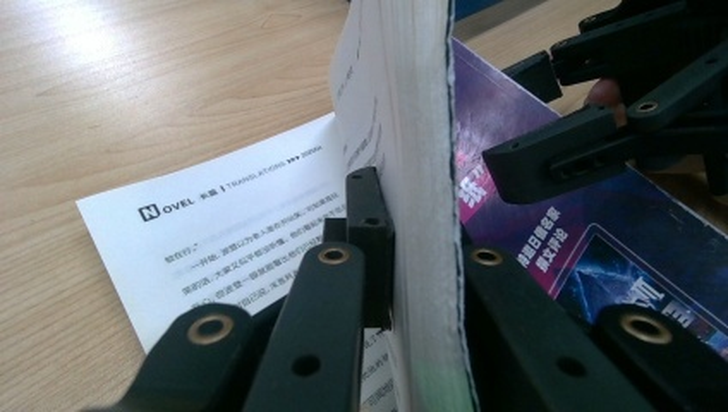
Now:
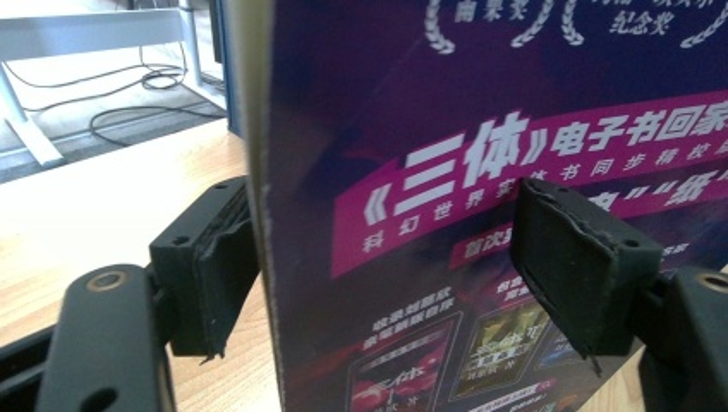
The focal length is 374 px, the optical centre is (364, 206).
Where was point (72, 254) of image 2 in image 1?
out of view
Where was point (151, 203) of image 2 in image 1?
out of view
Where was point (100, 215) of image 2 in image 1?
out of view
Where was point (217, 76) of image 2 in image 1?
out of view
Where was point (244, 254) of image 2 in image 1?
on the gripper
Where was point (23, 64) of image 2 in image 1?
out of view
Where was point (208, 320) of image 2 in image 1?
on the gripper
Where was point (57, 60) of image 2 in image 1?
out of view
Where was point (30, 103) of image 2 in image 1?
out of view
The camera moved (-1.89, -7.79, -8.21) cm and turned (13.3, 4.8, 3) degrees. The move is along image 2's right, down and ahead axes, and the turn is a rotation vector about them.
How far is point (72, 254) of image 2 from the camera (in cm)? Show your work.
Match in image 1: out of view, so can't triangulate
Depth by eye ≈ 28.4 cm
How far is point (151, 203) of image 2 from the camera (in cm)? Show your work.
Match in image 1: out of view, so can't triangulate
Depth by eye ≈ 34.1 cm
